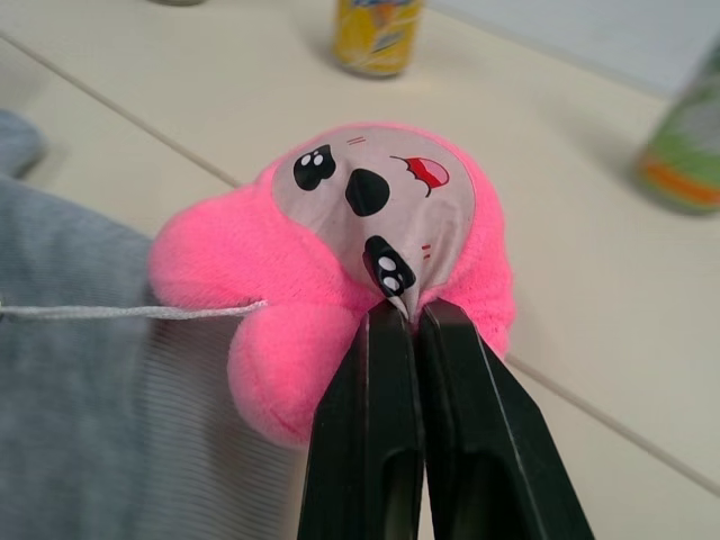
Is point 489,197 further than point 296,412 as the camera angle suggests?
Yes

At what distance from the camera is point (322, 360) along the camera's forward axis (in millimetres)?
92

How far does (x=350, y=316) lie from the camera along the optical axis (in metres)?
0.100

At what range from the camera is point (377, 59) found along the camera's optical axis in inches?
13.03

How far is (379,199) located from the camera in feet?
0.343

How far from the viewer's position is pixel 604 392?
0.179 metres

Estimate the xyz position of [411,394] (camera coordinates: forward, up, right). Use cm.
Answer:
(6.5, -1.8, 0.8)

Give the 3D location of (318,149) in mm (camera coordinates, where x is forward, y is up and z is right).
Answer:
(124, 33, -10)

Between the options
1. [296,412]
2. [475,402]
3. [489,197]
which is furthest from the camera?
[489,197]

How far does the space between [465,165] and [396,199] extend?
0.028 metres

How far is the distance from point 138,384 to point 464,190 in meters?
0.107

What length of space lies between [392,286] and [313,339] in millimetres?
21

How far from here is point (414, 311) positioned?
0.088 m

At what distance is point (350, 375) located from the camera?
0.069 m

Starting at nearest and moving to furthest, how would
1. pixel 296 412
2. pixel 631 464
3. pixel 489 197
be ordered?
pixel 296 412, pixel 489 197, pixel 631 464

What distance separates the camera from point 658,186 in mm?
285

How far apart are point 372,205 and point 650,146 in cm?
26.5

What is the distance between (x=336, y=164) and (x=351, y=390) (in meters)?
0.068

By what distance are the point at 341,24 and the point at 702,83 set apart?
0.231 metres

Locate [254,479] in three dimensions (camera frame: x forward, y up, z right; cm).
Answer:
(12.0, -5.8, -2.7)

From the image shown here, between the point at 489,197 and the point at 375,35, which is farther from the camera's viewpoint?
the point at 375,35

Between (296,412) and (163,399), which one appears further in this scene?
(163,399)

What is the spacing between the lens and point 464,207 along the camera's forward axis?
10.9 centimetres
